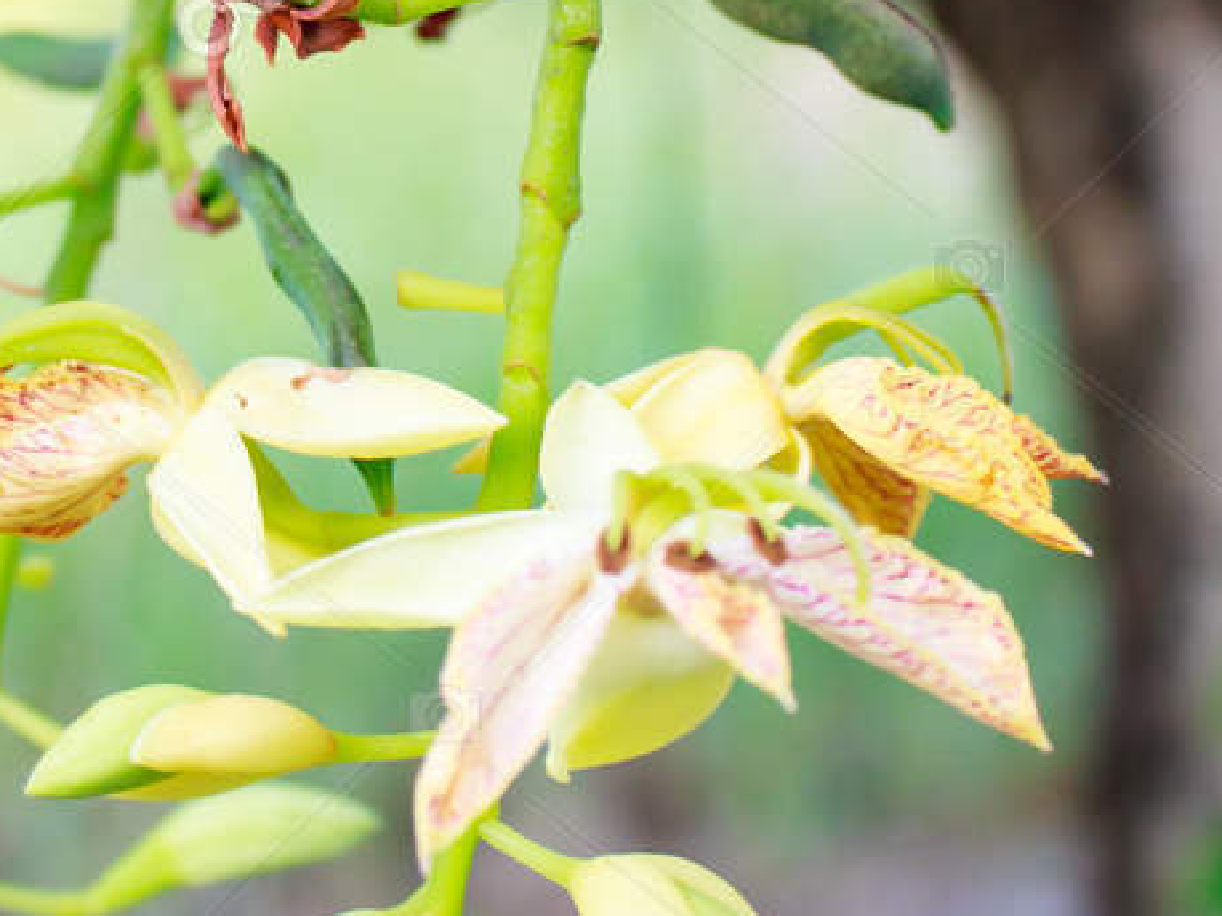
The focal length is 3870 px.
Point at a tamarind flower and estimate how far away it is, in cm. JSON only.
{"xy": [696, 563], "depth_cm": 14.3}
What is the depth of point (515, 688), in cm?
14.2
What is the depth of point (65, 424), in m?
0.161
